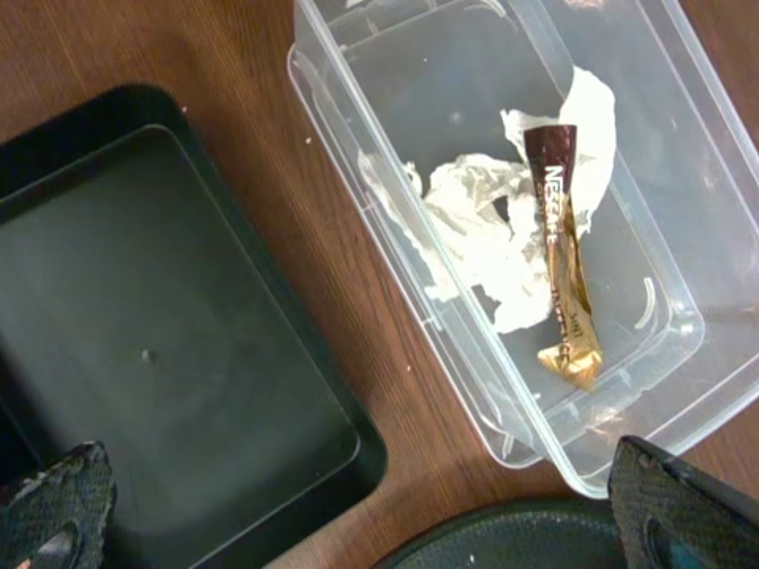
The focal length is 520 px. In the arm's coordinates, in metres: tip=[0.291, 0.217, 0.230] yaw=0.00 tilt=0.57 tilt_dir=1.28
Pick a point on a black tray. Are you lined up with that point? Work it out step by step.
Black tray: pixel (86, 310)
Where the gripper would land: (298, 369)
Offset right in the image ≈ -0.129 m
Offset up in the image ≈ 0.036 m
Image right, in the arm's axes = (cos(yaw), sin(yaw)) = (cos(0.00), sin(0.00)) = (1.000, 0.000)
Image up, in the arm's axes = (-sin(yaw), cos(yaw)) = (0.000, 1.000)
Move = offset right × image right + offset up × image up = -0.129 × (1.000, 0.000) + 0.036 × (0.000, 1.000) = (-0.129, 0.036) m
New position = tip + move = (0.291, 0.217) + (-0.129, 0.036) = (0.162, 0.253) m
Length of the move = √((-0.129)² + 0.036²) = 0.134 m
Lined up (within 0.02 m)? 0.134 ≥ 0.02, so no
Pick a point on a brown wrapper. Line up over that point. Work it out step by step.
Brown wrapper: pixel (574, 357)
Where the gripper would land: (298, 369)
Offset right in the image ≈ 0.179 m
Offset up in the image ≈ 0.009 m
Image right, in the arm's axes = (cos(yaw), sin(yaw)) = (cos(0.00), sin(0.00)) = (1.000, 0.000)
Image up, in the arm's axes = (-sin(yaw), cos(yaw)) = (0.000, 1.000)
Move = offset right × image right + offset up × image up = 0.179 × (1.000, 0.000) + 0.009 × (0.000, 1.000) = (0.179, 0.009) m
New position = tip + move = (0.291, 0.217) + (0.179, 0.009) = (0.470, 0.226) m
Length of the move = √(0.179² + 0.009²) = 0.179 m
Lined up before moving (within 0.02 m)? 0.179 ≥ 0.02, so no
